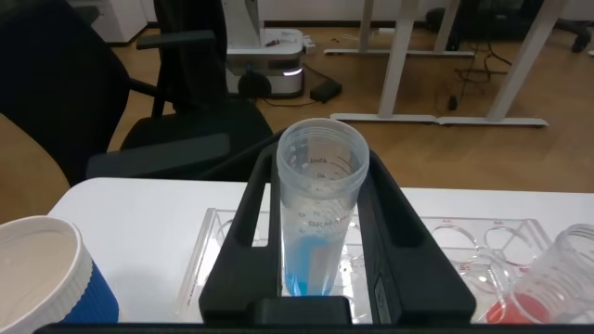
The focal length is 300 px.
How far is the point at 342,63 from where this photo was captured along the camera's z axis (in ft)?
7.354

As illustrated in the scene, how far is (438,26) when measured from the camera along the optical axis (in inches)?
105.03

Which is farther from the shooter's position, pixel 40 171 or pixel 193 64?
pixel 40 171

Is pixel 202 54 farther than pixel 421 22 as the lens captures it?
No

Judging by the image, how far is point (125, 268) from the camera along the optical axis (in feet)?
0.862

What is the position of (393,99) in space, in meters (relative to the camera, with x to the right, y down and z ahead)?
(0.535, -0.348, 1.568)

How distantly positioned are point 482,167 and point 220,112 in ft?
3.977

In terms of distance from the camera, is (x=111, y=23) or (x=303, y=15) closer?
(x=111, y=23)

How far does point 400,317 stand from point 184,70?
1328mm

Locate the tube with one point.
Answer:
(319,213)

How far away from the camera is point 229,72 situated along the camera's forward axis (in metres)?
1.787

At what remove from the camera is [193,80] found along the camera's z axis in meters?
1.249

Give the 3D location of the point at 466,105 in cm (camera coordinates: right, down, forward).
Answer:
(105.4, -36.7, 179.9)

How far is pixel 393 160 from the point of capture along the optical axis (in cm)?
143.8

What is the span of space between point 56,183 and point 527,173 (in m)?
2.181

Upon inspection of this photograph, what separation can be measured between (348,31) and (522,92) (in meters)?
1.521

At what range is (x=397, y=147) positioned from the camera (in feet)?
4.930

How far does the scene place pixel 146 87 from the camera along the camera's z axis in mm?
879
